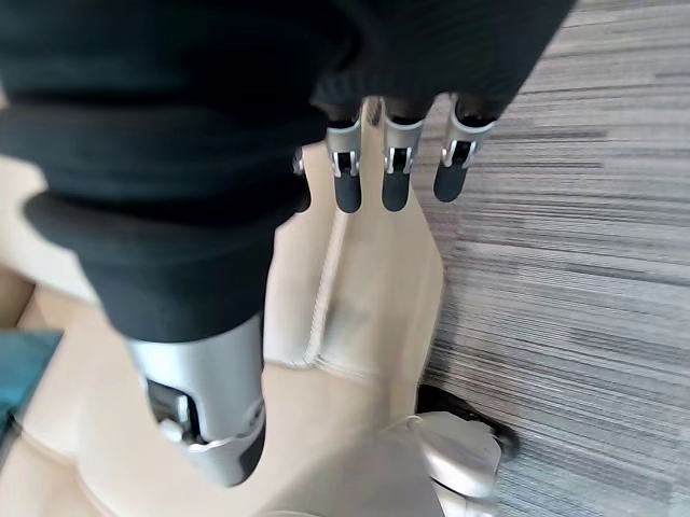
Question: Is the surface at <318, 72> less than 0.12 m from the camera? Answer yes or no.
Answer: Yes

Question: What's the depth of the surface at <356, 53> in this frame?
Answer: ~0.057 m

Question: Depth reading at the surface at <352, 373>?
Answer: ~0.314 m

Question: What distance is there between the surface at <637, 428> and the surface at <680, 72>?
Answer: ~0.628 m

